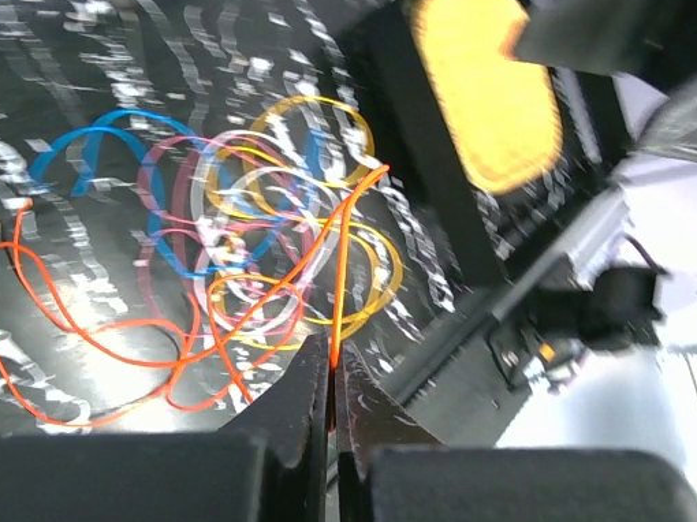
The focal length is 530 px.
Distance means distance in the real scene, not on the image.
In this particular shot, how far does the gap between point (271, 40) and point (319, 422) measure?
426 mm

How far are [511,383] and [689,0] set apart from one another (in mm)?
463

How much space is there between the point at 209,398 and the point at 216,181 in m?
0.162

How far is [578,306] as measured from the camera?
58.7 cm

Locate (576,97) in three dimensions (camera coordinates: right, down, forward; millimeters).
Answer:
(322, -231, 762)

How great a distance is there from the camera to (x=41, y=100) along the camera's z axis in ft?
1.101

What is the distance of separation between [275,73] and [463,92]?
19.7cm

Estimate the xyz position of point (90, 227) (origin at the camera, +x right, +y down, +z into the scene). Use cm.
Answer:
(-16.9, -2.2, 34.6)

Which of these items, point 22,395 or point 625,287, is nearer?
point 22,395

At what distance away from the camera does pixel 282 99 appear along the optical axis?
0.451m

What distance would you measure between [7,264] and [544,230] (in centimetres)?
52.6

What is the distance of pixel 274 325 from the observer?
424 mm

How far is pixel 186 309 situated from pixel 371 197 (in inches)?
8.14

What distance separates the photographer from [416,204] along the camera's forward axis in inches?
21.23

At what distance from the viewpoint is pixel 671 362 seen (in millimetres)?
886

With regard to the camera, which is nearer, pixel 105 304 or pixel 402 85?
pixel 105 304

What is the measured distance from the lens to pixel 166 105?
1.269ft

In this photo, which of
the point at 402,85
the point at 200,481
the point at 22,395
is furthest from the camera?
the point at 402,85

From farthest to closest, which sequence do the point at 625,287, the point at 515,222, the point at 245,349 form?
the point at 515,222, the point at 625,287, the point at 245,349

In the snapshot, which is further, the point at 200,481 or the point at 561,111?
the point at 561,111

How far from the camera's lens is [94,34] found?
1.182ft

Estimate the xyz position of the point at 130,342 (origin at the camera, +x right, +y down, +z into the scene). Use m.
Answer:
(-0.147, 0.055, 0.354)

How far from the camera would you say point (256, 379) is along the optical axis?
409 mm
